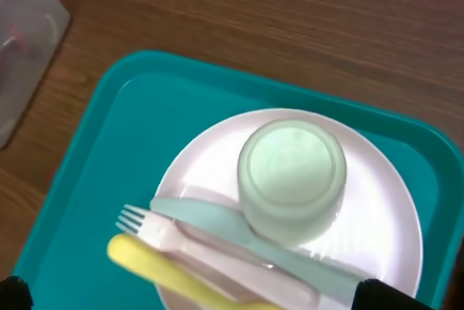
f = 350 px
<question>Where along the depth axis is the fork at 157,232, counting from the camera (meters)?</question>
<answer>0.260 meters.</answer>
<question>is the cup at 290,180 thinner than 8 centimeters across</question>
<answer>Yes</answer>
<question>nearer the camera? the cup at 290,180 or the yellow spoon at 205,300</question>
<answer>The cup is closest.</answer>
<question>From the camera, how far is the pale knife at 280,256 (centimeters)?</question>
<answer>The pale knife at 280,256 sits about 24.8 centimeters away.</answer>
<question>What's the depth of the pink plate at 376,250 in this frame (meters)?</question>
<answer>Roughly 0.236 meters from the viewpoint.</answer>
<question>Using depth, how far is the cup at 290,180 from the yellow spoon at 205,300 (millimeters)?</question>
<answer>Looks like 109 millimeters.</answer>
